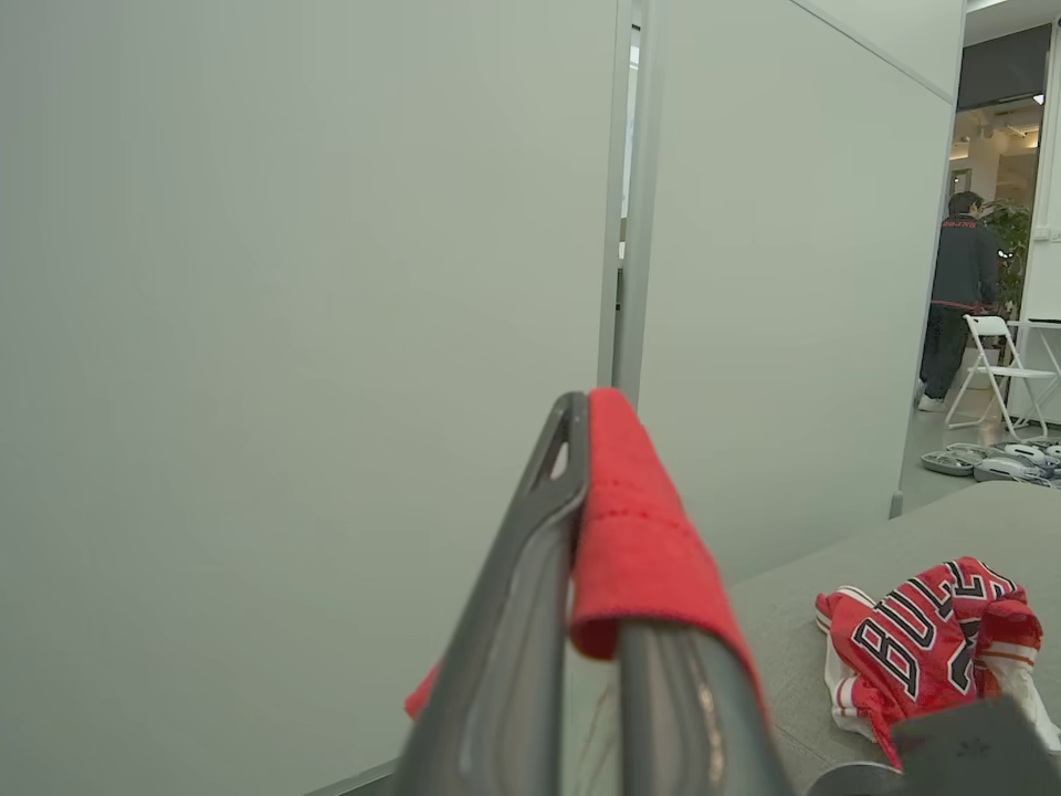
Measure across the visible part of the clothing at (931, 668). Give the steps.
Physical span ≈ 17.4 cm
Edge pixels: (827, 686), (1037, 650)
Span in pixels = √((1037 − 827)² + (686 − 650)²) = 213 px
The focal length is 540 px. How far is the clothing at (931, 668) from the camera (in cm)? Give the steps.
Depth = focal length × physical span ÷ span in pixels = 540 × 17.4 ÷ 213 = 44.1 cm
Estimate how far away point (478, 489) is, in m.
0.76
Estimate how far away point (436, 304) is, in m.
0.66
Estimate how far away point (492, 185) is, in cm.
66.4
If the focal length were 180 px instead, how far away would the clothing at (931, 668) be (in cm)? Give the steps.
Depth = focal length × physical span ÷ span in pixels = 180 × 17.4 ÷ 213 = 14.7 cm
